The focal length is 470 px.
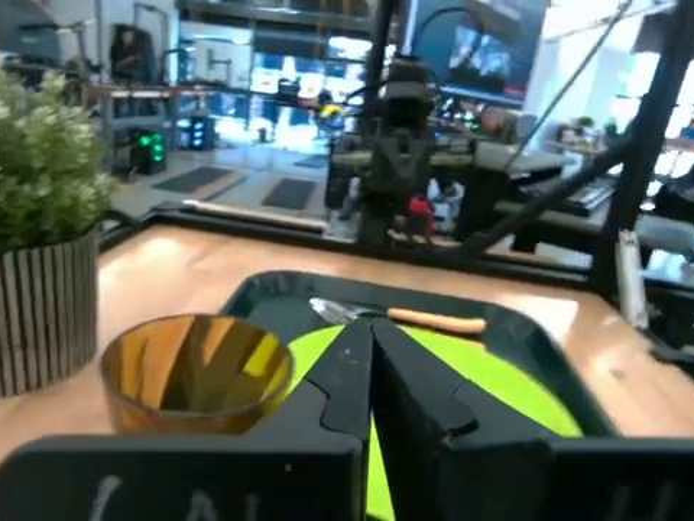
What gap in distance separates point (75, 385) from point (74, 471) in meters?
0.407

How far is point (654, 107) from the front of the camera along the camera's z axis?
2.231ft

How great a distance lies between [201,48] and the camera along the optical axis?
16.730 feet

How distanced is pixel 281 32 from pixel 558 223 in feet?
15.971

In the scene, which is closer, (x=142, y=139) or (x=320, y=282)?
(x=320, y=282)

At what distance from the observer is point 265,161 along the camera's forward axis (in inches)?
211.89

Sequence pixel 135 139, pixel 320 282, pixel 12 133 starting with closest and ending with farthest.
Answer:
1. pixel 12 133
2. pixel 320 282
3. pixel 135 139

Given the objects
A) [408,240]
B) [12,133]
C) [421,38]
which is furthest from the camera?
[421,38]

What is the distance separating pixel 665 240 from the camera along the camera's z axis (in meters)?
0.882

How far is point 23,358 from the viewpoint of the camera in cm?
34.5

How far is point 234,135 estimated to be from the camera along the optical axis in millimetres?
5319

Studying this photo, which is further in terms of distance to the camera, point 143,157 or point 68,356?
point 143,157

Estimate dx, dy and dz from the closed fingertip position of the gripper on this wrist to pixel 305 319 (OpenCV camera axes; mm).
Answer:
(-53, 48, 432)

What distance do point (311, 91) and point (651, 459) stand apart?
5.483 metres

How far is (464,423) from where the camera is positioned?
61 millimetres

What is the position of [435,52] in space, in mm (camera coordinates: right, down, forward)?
(213, -502, 1143)

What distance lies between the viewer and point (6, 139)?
0.292 m

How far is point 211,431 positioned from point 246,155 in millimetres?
5464

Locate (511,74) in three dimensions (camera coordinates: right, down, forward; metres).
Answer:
(0.504, -0.574, 1.469)

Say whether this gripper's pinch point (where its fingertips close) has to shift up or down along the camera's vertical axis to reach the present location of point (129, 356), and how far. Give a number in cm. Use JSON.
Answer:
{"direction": "down", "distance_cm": 2.9}

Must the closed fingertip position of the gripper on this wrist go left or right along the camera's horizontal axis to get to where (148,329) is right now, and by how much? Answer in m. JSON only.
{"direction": "left", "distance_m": 0.111}

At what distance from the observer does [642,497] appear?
0.122 feet

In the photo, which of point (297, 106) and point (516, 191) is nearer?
point (516, 191)

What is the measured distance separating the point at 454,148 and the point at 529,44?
1.095 meters

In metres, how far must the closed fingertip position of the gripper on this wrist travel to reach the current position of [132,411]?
0.134

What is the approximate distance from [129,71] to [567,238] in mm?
5295

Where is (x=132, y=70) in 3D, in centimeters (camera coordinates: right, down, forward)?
(-234.3, -207.3, 497.1)
